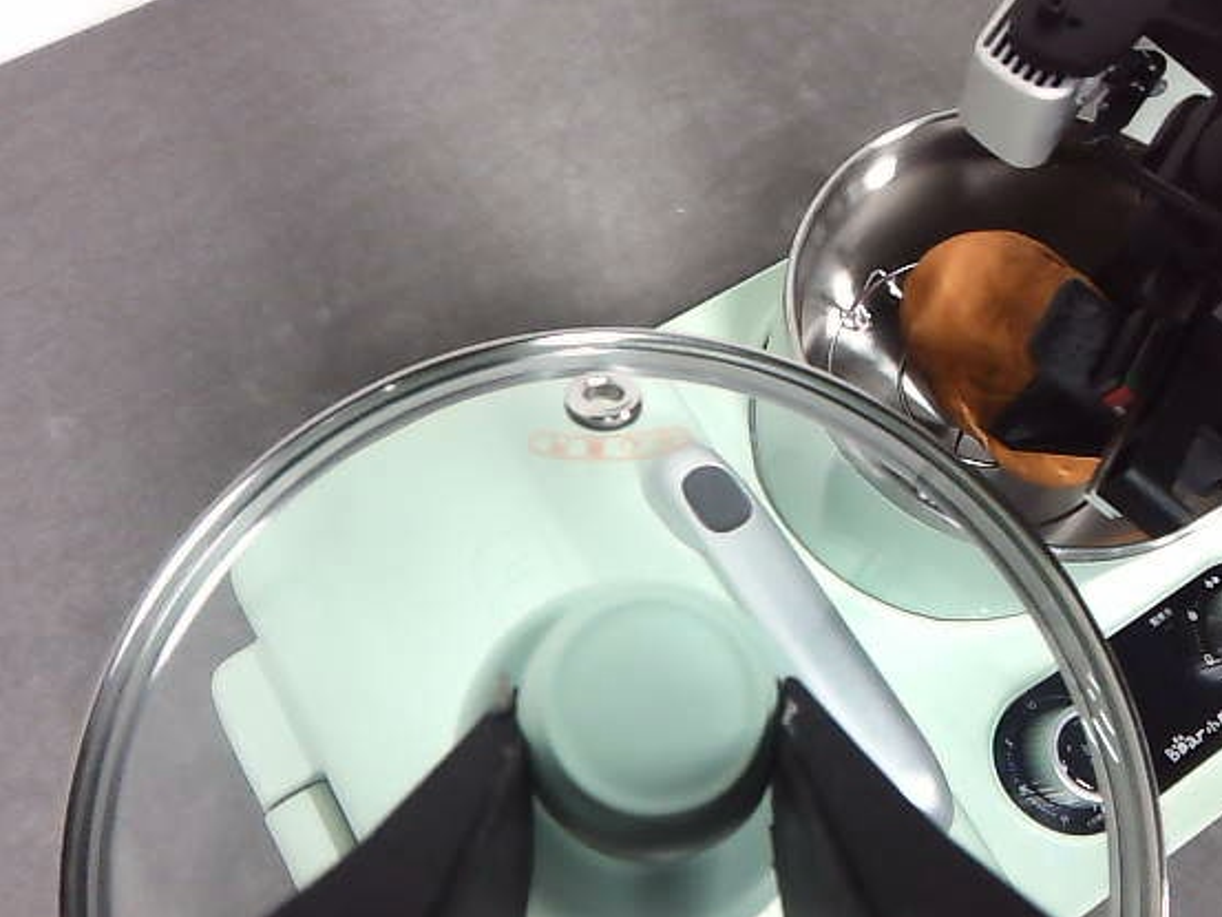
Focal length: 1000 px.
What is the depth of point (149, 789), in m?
0.38
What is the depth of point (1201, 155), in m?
0.27
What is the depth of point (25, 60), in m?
0.50
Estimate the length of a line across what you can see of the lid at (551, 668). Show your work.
Actual span ≈ 15.3 cm
Edges: (109, 668), (1110, 668)
Span in the image = 1110 - 109 = 1001 px
